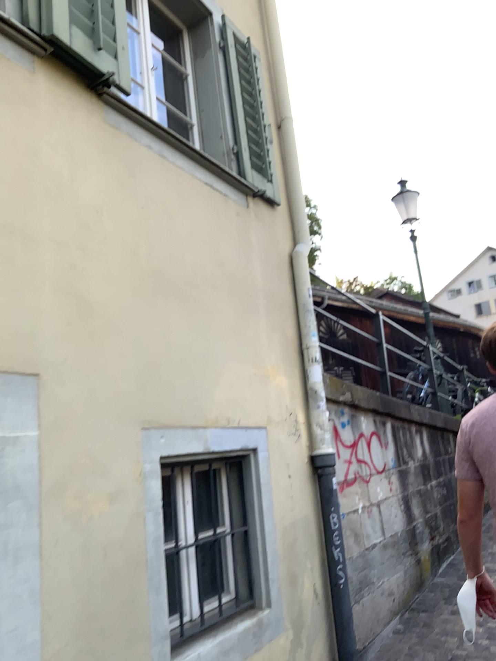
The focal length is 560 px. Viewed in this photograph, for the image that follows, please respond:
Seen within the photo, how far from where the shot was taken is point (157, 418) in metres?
2.33

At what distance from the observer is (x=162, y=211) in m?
2.66

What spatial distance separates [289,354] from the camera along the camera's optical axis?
3.50 meters

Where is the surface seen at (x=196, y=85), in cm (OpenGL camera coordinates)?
(-33, 152, -346)

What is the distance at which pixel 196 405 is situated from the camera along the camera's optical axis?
8.48 ft

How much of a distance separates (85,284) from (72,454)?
0.64 metres

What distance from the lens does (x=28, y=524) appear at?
5.60ft

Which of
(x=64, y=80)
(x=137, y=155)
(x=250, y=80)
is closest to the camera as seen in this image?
(x=64, y=80)

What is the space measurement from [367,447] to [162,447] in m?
2.47

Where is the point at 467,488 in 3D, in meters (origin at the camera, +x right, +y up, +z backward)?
(0.79, -0.58, -2.01)

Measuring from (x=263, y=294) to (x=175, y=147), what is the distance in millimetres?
1027

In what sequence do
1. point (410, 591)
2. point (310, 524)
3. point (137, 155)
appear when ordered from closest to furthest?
point (137, 155) → point (310, 524) → point (410, 591)

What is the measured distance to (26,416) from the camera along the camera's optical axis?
1.76 m

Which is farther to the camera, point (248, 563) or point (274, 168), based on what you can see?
point (274, 168)

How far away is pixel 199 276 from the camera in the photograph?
2.82 m

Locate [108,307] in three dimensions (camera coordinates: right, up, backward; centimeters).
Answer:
(-56, 8, -220)

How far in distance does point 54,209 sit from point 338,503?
8.27 feet

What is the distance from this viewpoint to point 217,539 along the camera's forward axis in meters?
2.78

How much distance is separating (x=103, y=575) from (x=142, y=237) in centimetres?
138

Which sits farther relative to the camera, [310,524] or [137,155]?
[310,524]

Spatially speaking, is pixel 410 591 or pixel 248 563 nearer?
pixel 248 563

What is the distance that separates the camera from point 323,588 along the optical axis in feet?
10.6

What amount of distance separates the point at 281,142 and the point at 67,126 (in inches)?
82.0
